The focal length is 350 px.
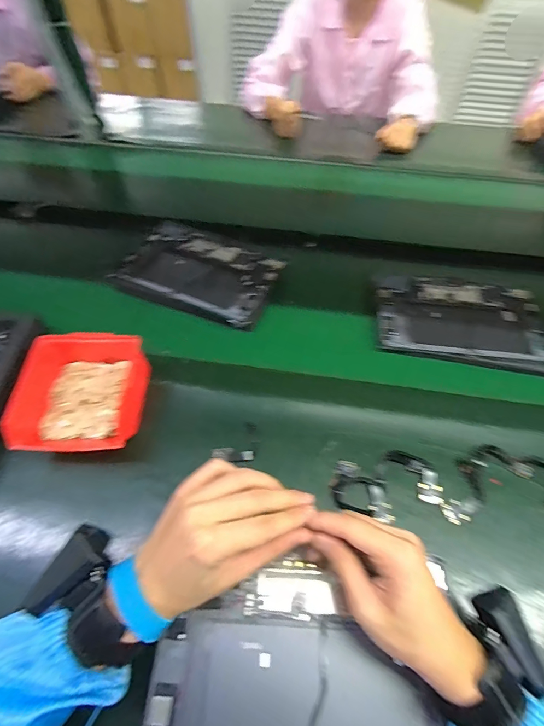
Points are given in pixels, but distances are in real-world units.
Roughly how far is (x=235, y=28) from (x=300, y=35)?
1343 millimetres

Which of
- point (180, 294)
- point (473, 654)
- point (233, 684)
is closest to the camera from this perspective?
point (473, 654)

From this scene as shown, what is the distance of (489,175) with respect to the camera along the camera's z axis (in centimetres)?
107.2

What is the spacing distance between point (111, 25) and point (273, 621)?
2877 mm

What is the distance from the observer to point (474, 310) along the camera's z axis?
0.560 metres

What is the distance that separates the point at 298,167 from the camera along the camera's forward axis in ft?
3.948

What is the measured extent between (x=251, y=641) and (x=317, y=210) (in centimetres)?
130.1

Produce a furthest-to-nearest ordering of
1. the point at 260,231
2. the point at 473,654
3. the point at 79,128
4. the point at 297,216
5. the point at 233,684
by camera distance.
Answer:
the point at 297,216, the point at 79,128, the point at 260,231, the point at 233,684, the point at 473,654

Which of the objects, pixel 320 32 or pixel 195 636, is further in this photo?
pixel 320 32

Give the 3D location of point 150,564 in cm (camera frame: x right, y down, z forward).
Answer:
(-9.4, 15.5, 27.6)

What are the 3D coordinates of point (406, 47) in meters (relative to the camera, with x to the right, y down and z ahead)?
(0.398, -0.930, 1.035)

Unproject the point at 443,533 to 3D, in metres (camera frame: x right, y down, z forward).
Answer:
(0.184, 0.182, 0.377)

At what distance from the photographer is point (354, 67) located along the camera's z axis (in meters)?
1.102

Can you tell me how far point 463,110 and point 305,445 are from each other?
2431mm

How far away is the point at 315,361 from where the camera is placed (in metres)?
0.667

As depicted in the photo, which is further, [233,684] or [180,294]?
[180,294]

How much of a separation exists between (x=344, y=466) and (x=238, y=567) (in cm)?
18.2

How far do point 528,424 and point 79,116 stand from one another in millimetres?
1135

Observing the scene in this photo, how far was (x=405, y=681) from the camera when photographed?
0.963ft

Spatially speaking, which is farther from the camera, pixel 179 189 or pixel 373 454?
pixel 179 189

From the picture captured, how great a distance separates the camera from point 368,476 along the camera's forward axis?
15.95 inches

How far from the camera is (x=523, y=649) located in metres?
0.276

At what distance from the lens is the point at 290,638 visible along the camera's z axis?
1.008 feet
